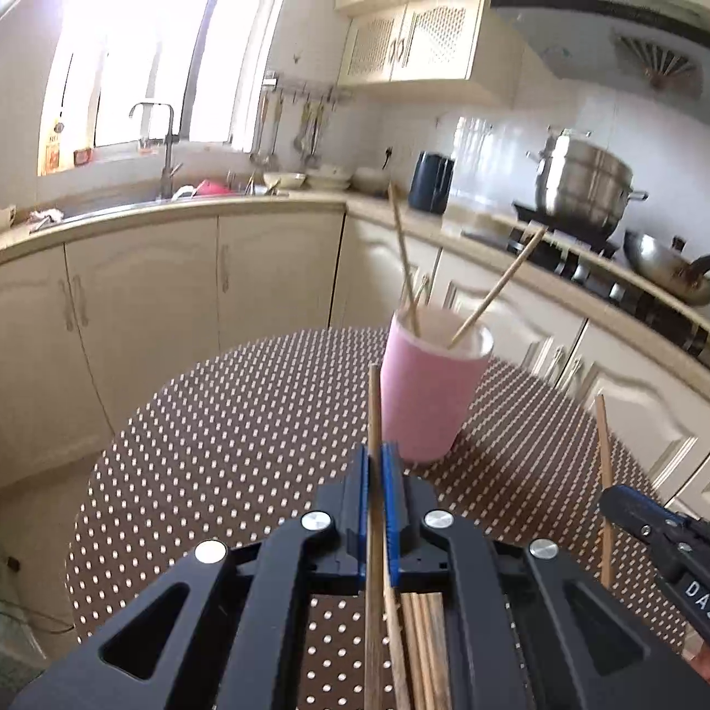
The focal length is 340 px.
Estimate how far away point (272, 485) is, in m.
0.241
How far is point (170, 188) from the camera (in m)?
0.960
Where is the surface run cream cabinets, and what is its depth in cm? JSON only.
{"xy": [148, 308], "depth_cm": 77.5}
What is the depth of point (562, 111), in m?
0.851
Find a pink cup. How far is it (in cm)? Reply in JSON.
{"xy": [431, 390], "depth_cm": 24.6}
